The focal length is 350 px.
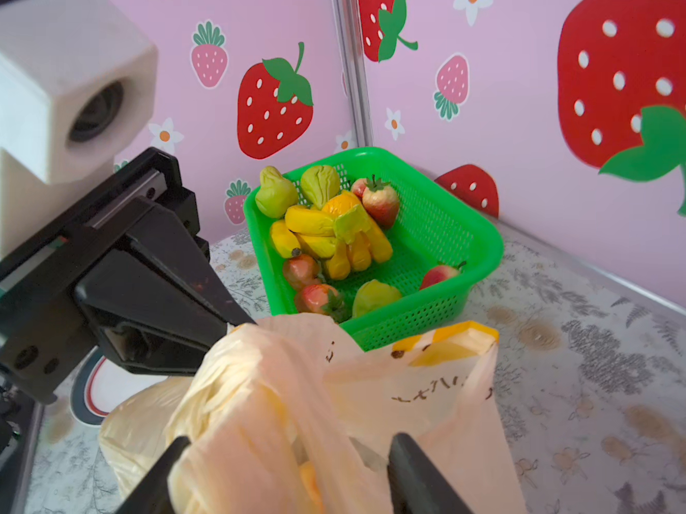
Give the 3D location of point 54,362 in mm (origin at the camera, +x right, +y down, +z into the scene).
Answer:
(-108, 37, 115)

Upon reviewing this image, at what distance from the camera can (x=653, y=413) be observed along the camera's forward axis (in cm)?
34.8

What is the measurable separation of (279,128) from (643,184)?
22.67 inches

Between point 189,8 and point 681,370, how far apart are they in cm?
77.6

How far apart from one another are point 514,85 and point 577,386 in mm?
352

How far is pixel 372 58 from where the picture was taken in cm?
70.7

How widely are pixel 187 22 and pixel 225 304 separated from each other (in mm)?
628

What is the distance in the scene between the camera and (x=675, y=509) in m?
0.297

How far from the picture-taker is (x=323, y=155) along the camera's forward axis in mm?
811

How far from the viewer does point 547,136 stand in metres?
0.488

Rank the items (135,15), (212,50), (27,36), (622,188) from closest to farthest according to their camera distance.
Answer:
(27,36), (622,188), (135,15), (212,50)

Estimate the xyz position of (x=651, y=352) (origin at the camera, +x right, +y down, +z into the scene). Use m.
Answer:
(0.297, 0.088, 0.391)

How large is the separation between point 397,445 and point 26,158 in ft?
0.356

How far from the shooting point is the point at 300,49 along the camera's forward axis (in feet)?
2.241

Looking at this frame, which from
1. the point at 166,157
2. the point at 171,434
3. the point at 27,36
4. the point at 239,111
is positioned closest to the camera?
the point at 27,36

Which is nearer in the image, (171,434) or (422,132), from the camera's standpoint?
(171,434)

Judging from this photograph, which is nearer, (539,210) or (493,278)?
(493,278)

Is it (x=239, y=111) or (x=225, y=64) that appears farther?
(x=239, y=111)

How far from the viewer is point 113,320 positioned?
0.115 m

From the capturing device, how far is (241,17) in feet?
1.981

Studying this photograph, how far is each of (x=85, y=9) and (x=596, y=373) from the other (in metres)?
0.461

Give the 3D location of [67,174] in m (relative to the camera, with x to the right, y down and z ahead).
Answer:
(-0.066, -0.019, 0.075)

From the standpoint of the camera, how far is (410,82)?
650 mm
